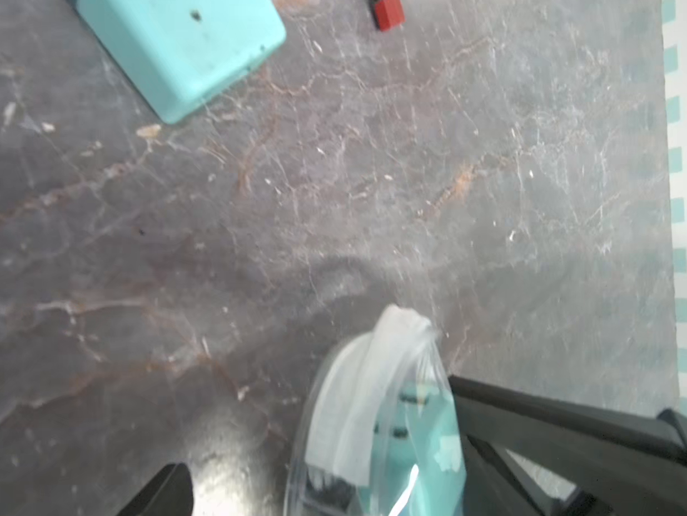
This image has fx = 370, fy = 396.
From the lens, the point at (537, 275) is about 25.1 cm away.
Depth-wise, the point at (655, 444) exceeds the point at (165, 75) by 4.2 cm.
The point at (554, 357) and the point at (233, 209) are 24.1 cm apart.
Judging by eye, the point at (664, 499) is 10.7 cm from the camera.
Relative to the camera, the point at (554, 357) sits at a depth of 26.2 cm.
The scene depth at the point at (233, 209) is 12.1 cm.
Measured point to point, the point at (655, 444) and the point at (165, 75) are 18.4 cm apart.
